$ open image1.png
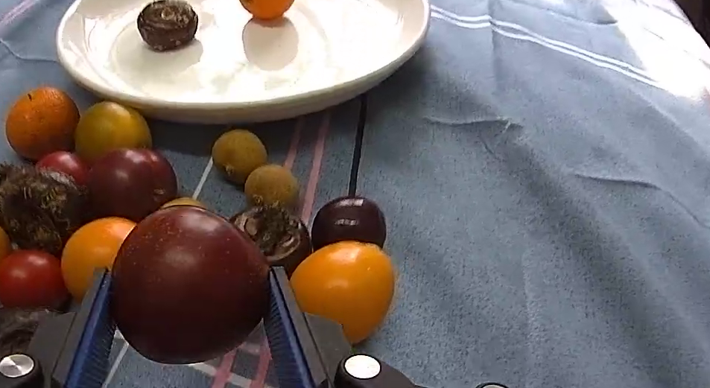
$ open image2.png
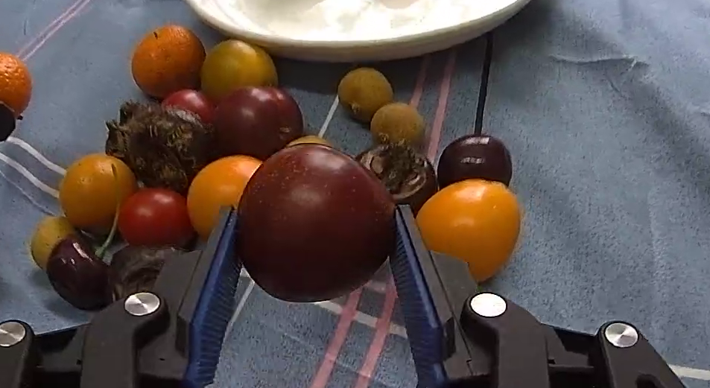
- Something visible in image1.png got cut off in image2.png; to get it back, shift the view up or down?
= up
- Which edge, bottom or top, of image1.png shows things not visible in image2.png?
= top
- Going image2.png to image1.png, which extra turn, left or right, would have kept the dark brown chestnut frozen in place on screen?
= left
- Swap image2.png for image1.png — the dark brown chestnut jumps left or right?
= left
